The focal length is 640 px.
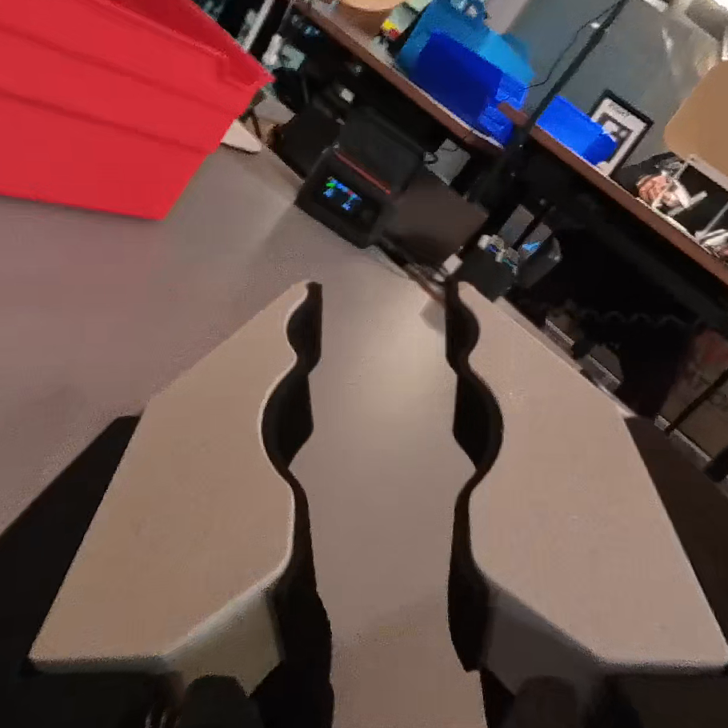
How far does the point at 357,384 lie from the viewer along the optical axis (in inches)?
14.13

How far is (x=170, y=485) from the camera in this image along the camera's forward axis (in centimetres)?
8.5

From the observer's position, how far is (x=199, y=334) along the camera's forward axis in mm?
307

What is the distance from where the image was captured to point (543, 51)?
3.73 metres

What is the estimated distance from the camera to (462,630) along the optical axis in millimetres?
77

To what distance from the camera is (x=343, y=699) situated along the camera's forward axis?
0.652 feet

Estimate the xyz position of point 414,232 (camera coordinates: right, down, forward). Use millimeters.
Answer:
(55, -136, 661)

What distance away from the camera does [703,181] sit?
1.57 metres

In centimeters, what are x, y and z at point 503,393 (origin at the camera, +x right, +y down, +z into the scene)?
(2.2, 0.4, 9.9)

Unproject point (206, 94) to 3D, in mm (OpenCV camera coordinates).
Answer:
(-75, -130, 310)

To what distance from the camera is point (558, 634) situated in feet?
0.21

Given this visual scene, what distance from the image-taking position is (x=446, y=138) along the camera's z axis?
1.96 meters
